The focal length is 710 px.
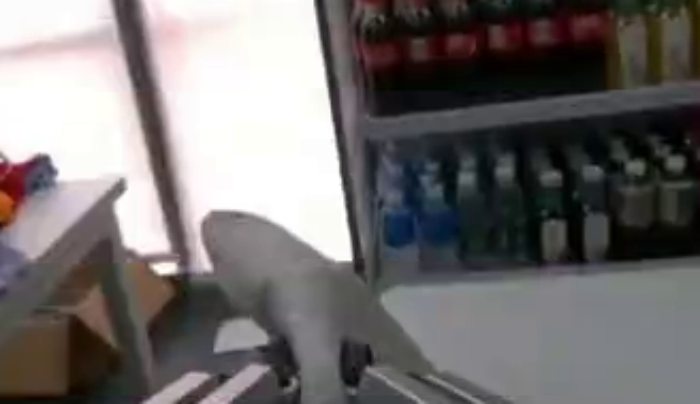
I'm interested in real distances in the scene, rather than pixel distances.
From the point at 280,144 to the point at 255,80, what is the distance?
201 millimetres

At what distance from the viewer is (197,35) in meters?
1.959

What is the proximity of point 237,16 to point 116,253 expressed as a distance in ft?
3.472

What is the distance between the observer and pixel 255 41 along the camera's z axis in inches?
76.68

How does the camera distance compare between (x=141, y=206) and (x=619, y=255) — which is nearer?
(x=619, y=255)

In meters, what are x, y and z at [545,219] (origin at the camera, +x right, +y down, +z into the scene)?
(0.363, 0.031, 1.383)

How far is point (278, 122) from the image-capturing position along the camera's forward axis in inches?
79.91

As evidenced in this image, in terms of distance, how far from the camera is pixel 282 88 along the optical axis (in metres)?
1.993

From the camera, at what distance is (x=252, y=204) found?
2131mm

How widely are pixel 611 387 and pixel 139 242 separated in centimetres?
195.4

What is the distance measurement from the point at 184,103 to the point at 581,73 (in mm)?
1159

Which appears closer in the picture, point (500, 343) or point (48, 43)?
point (500, 343)

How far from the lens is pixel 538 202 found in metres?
1.383

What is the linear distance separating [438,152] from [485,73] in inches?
10.36

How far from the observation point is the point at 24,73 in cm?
206.2

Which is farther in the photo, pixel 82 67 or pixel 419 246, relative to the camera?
pixel 82 67

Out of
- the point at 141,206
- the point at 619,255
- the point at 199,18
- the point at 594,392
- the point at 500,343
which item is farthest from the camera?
the point at 141,206

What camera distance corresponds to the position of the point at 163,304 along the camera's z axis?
208.0 cm

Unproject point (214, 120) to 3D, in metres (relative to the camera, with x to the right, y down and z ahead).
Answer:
(-0.404, -0.241, 2.048)

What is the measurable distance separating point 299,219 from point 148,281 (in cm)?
48.8

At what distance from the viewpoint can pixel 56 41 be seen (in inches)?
79.33

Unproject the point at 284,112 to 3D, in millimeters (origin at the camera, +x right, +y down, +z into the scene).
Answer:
(-192, -259, 2016)

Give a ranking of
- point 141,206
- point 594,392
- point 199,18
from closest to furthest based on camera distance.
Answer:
point 594,392 → point 199,18 → point 141,206
